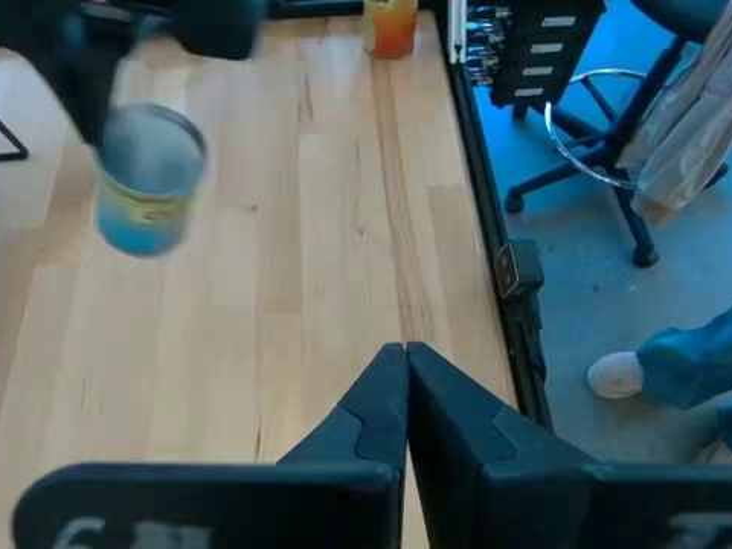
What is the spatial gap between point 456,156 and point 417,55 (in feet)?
0.56

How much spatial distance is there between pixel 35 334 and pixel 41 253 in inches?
3.68

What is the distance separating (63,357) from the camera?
467mm

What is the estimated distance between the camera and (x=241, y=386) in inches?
18.00

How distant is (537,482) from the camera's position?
45mm

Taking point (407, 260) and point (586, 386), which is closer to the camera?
point (407, 260)

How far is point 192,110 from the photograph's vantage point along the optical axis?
608mm

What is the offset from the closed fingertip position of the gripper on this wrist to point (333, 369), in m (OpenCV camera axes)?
(-0.039, 0.070, 0.356)

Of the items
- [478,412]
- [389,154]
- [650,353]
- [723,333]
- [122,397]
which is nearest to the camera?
[478,412]

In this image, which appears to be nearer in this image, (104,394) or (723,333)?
(104,394)

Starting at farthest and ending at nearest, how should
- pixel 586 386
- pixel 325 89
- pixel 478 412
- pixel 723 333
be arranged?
pixel 586 386
pixel 723 333
pixel 325 89
pixel 478 412

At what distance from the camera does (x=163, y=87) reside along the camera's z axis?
625mm

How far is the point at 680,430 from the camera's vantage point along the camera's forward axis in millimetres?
1237

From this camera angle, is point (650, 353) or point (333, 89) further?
point (650, 353)

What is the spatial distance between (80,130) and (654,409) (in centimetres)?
140.1

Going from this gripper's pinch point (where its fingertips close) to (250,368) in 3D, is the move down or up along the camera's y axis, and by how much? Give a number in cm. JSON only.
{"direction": "down", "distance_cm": 6.9}

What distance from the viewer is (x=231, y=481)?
0.03 metres

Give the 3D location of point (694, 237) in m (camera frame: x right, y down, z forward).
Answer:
(0.988, -0.112, 1.501)

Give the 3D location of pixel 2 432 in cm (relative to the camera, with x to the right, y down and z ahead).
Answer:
(-33.2, 14.4, 43.5)

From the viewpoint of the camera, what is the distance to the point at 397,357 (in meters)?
0.10

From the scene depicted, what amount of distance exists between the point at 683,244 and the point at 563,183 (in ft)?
1.28

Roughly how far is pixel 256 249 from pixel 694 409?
49.82 inches

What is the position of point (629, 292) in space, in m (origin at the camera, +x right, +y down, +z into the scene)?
(0.749, 0.051, 1.420)

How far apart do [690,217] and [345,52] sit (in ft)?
4.44

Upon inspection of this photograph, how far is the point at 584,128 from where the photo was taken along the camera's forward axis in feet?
5.05

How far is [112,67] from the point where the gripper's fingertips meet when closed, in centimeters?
23.3

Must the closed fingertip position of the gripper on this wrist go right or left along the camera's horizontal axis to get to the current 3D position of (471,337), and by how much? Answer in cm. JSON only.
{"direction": "right", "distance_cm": 9.5}
